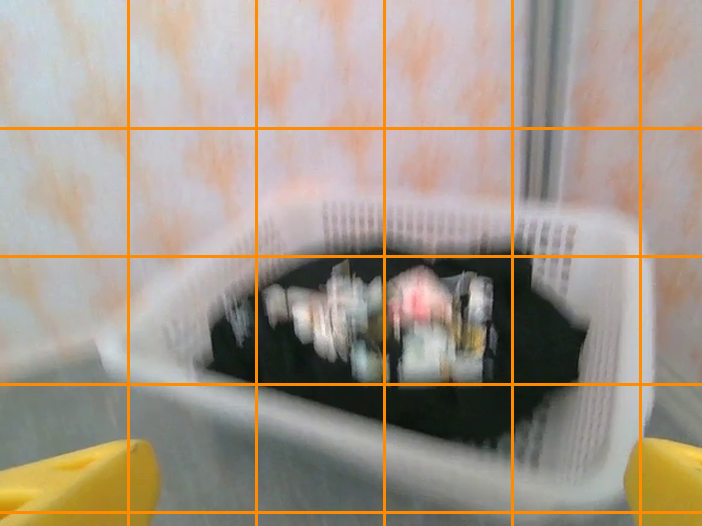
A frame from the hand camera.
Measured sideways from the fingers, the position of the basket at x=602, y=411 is 4.6 inches right.
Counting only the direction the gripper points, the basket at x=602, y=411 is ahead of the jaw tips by 5.2 inches.
